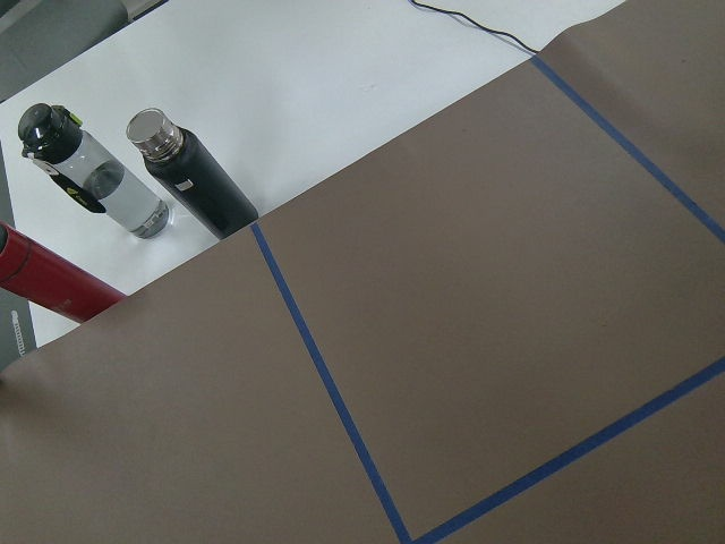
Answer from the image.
How far does the spot at x=227, y=196 lie from the point of view of this shot in millimetres? Leave out the unit. Answer: 687
How far from the camera would you say the spot at x=634, y=82 is in millimetres? Leave out the unit. Answer: 596
How far back from the lens is the spot at x=153, y=305 in millimetres? Leave out the unit. Answer: 637
